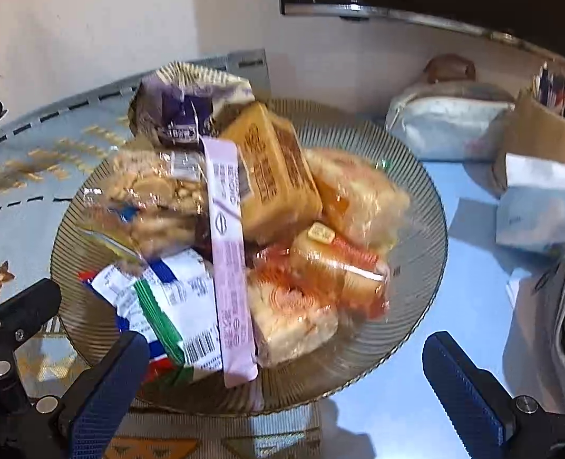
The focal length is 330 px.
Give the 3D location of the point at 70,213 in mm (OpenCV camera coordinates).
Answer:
(-164, -14, 215)

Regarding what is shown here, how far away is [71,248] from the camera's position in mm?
203

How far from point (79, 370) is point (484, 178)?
45.8cm

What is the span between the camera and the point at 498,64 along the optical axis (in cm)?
35.6

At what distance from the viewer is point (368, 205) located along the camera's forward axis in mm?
187

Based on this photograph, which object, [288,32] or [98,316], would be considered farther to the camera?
[288,32]

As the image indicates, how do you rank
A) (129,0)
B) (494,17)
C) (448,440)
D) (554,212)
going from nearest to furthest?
1. (448,440)
2. (554,212)
3. (494,17)
4. (129,0)

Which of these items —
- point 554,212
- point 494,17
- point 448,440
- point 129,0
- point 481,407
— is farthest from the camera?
point 129,0

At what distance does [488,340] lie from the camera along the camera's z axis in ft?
0.692

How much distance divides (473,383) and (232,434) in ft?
0.530

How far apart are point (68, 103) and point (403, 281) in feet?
1.240

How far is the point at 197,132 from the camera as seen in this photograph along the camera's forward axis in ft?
0.706

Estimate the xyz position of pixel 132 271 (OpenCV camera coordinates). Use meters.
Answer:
(-0.101, 0.028, 0.201)

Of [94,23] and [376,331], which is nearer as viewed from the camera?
[376,331]

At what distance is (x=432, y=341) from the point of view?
10.2 cm

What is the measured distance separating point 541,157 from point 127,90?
43.2 centimetres

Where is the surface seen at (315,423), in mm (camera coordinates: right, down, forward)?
(21, 123, 181)

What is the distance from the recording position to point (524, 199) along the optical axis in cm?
22.3

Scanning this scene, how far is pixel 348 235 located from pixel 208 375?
115mm

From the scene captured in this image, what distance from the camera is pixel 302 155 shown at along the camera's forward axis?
20.8 cm

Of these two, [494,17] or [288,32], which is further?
[288,32]

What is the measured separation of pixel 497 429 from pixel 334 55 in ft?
1.328

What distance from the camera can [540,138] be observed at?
0.752ft
